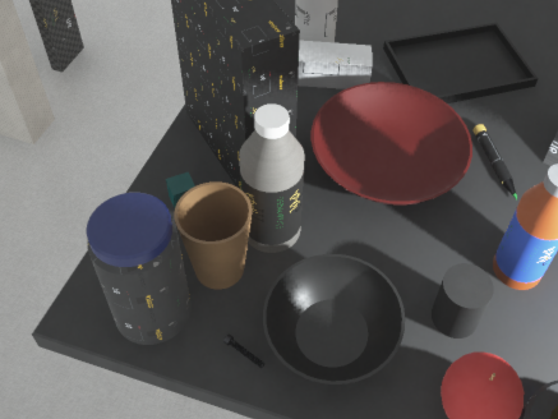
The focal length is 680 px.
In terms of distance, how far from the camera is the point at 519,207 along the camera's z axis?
0.63 meters

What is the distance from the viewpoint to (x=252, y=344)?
0.66 meters

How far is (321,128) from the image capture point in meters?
0.78

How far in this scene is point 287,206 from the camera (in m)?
0.66

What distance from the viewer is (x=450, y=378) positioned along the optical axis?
23.07 inches

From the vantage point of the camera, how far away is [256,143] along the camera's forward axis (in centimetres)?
61.1

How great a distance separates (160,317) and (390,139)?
1.149 feet

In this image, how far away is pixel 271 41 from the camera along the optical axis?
58.3cm

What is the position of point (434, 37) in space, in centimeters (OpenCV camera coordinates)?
(21.5, -23.8, 91.3)

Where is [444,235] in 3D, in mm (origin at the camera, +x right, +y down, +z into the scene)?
(181, 29, 731)

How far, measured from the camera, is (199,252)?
627mm

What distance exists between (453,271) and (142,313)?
283 millimetres

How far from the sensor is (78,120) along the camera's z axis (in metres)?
2.04

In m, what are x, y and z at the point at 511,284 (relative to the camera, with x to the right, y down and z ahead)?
(0.240, 0.078, 0.688)
